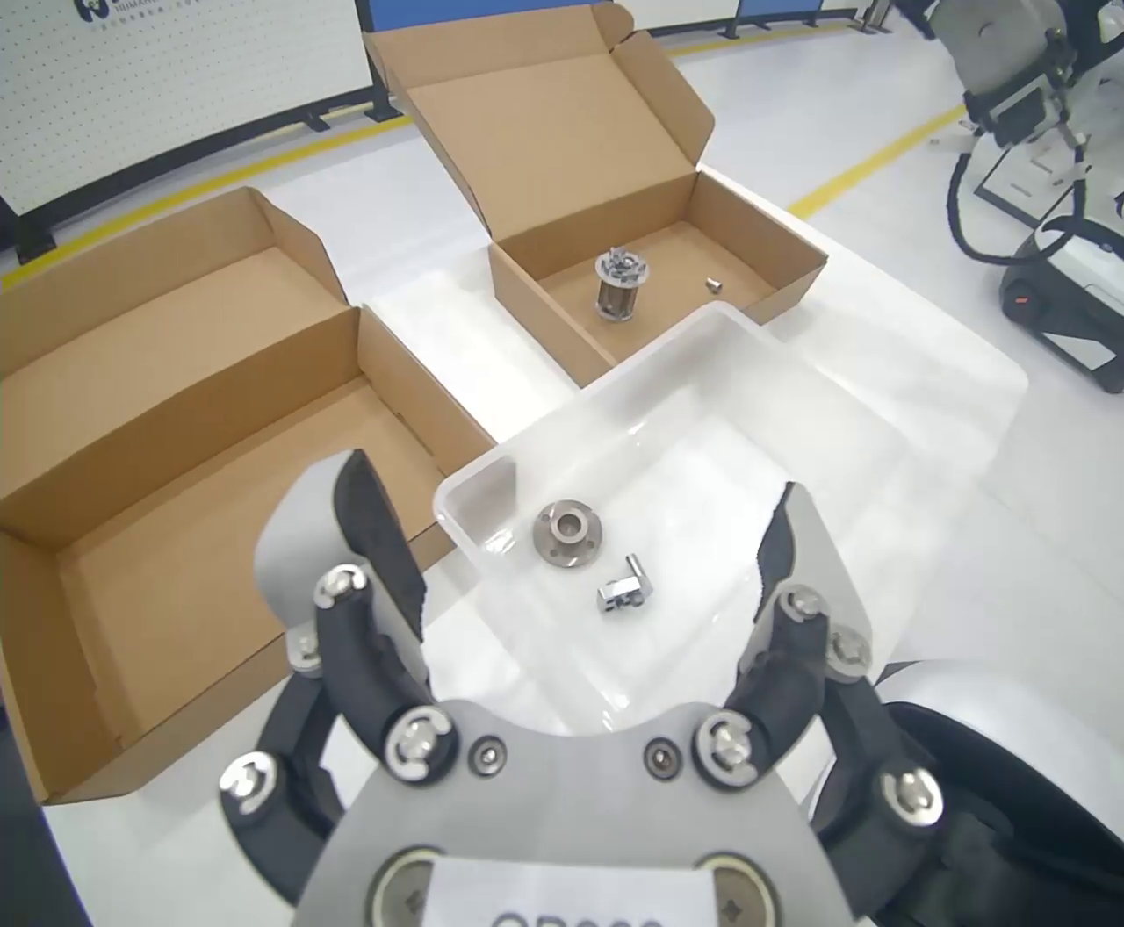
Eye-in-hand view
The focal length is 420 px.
1. hey which is further back, the small fastener at pixel 714,283 or the flanged disc at pixel 570,533
The small fastener is further.
2. How wide do my fingers need to spread to hold the flanged disc at pixel 570,533 in cm?
5.7 centimetres wide.
3. which is nearer, the small bracket at pixel 626,591 or the upright cylindrical hub at pixel 619,285
Going with the small bracket.
